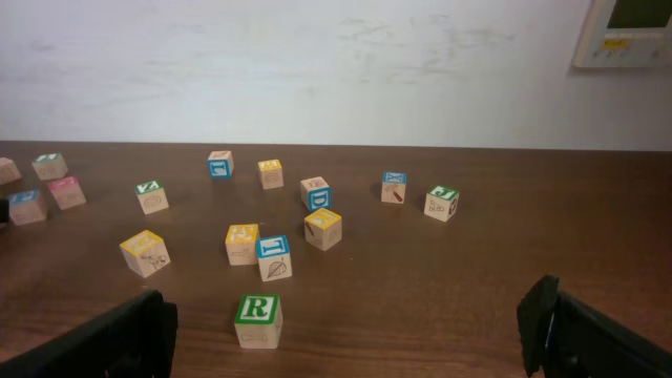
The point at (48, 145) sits 64.7 cm from the camera.
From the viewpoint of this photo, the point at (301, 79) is 57.1 cm away.
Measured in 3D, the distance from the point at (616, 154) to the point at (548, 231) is 31.1 cm.
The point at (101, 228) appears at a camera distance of 41.4 cm.
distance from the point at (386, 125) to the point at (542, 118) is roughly 26.3 cm
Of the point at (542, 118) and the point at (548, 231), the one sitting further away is the point at (542, 118).
